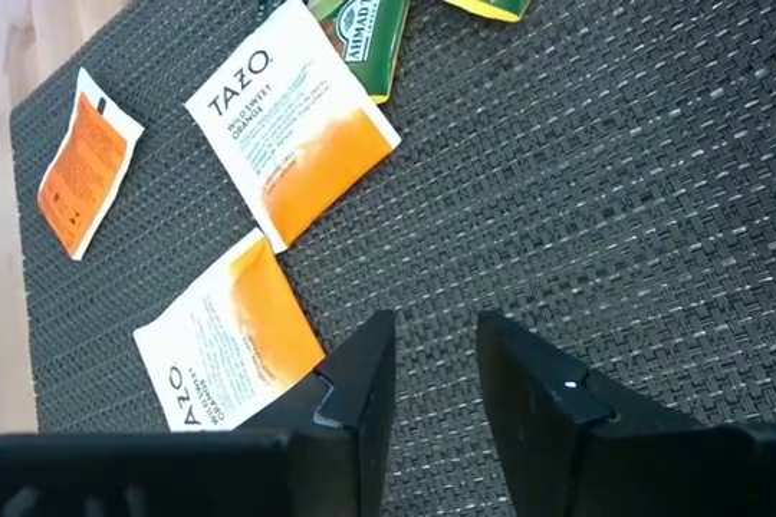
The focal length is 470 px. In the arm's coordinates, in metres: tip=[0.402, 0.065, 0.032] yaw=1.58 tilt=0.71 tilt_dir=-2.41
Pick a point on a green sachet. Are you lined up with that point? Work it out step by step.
Green sachet: pixel (362, 23)
Where the gripper would land if lowered vertically: (496, 335)
Gap right in the picture ≈ -0.043 m
Gap up in the picture ≈ 0.111 m
Picture right, in the arm's axes = (cos(yaw), sin(yaw)) = (cos(1.58), sin(1.58)) = (-0.009, 1.000)
Picture up, in the arm's axes = (-sin(yaw), cos(yaw)) = (-1.000, -0.009)
Move = gap right × picture right + gap up × picture up = -0.043 × (-0.009, 1.000) + 0.111 × (-1.000, -0.009) = (-0.111, -0.044) m
Goal = tip + move = (0.402, 0.065) + (-0.111, -0.044) = (0.291, 0.021) m
Distance to move = √((-0.111)² + (-0.044)²) = 0.119 m
Lined up (within 0.02 m)? 0.119 ≥ 0.02, so no
